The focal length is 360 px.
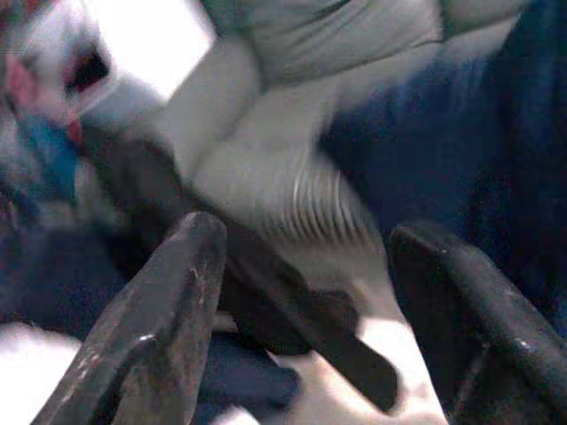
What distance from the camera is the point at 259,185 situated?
2.329ft

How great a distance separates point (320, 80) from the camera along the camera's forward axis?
0.910 metres

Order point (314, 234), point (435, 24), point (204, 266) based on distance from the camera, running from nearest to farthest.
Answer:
point (204, 266), point (314, 234), point (435, 24)

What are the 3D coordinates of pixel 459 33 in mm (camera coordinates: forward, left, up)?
(810, -392, 408)

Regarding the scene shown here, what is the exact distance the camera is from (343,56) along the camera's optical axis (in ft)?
2.884

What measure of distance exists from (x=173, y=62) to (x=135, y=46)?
0.100 metres

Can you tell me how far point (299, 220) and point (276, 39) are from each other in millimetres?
534

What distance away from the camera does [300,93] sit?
911mm

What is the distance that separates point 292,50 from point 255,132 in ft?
0.764

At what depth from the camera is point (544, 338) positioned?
5.7 centimetres

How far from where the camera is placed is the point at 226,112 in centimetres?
89.7

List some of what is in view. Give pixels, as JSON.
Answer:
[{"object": "dark strip", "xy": [292, 310]}]

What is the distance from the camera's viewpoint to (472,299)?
2.56 inches

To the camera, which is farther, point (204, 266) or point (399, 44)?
point (399, 44)

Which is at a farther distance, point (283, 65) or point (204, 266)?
point (283, 65)

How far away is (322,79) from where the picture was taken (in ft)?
2.971

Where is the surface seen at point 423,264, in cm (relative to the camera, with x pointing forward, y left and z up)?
(8.5, -3.2, -1.2)

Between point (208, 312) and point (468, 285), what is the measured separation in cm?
5.4
